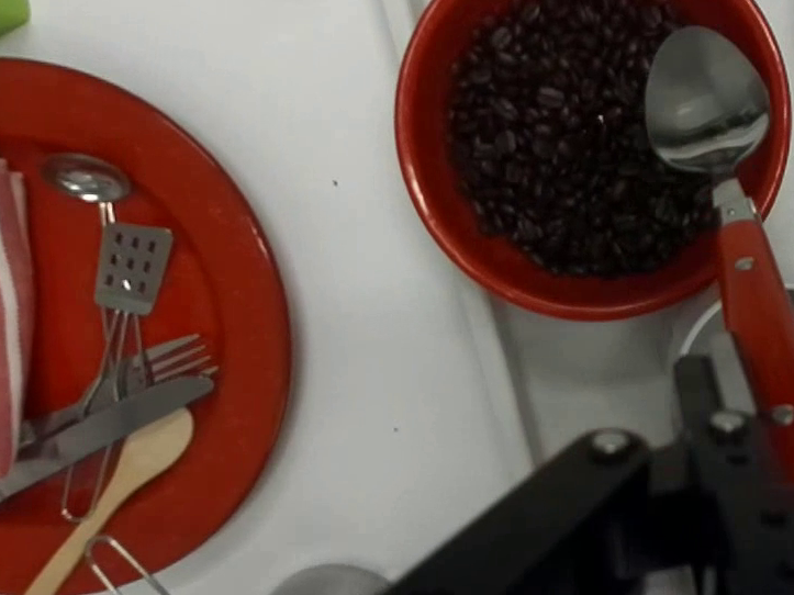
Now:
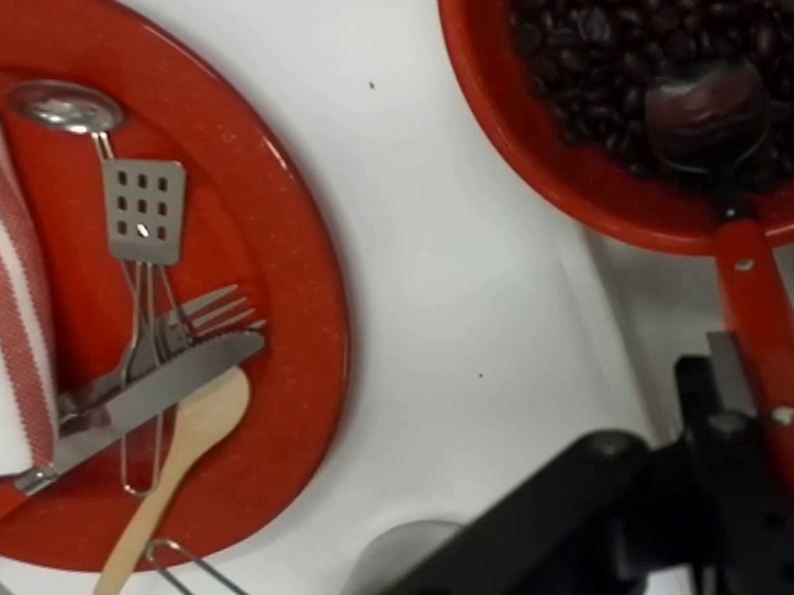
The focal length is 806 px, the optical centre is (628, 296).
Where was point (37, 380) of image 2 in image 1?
[9, 403]
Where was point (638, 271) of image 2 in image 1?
[532, 348]
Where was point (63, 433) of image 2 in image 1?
[19, 455]
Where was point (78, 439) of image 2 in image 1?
[29, 465]
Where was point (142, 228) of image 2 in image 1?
[126, 282]
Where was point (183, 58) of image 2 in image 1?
[191, 150]
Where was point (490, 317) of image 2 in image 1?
[409, 377]
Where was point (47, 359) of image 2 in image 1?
[20, 387]
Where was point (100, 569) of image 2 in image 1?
[22, 593]
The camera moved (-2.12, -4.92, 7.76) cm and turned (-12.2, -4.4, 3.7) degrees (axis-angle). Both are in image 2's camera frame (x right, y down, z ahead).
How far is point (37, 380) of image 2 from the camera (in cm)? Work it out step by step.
Match in image 1: (9, 403)
Lens distortion: small
With the camera's turn undone = (9, 403) rotated by (12.2, 4.4, -3.7) degrees = (110, 265)
Parallax in y = 265 − 380 = -115 px
Pixels from centre = 265 − 296 = -31 px
Depth = (focal length × move down − pixels from centre × move ahead) ÷ parallax = (806 × (-4.92) − (-31) × 7.76) ÷ (-115) = (-3965.52 − (-240.56)) ÷ (-115) = -3724.96 ÷ (-115) = 32.4 cm
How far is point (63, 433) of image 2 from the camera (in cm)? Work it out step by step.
Match in image 1: (19, 455)
Lens distortion: small
With the camera's turn undone = (19, 455) rotated by (12.2, 4.4, -3.7) degrees = (128, 312)
Parallax in y = 312 − 433 = -121 px
Pixels from centre = 312 − 296 = 16 px
Depth = (focal length × move down − pixels from centre × move ahead) ÷ parallax = (806 × (-4.92) − 16 × 7.76) ÷ (-121) = (-3965.52 − 124.16) ÷ (-121) = -4089.68 ÷ (-121) = 33.8 cm
